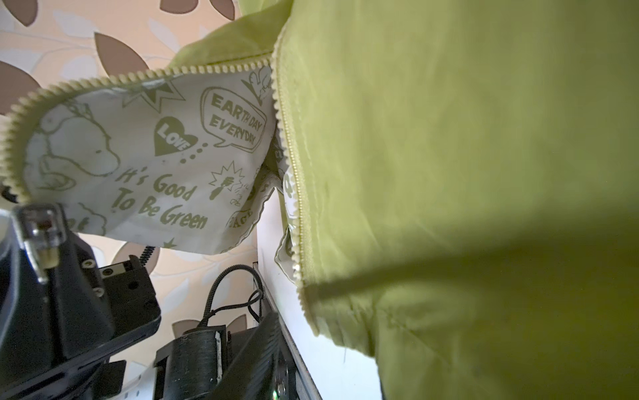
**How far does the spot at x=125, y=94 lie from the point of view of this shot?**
That's 10.8 cm.

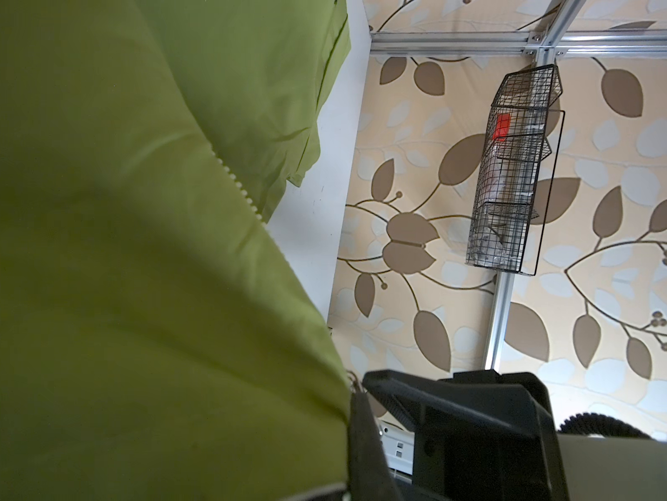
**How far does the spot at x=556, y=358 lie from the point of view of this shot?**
That's 62.2 cm.

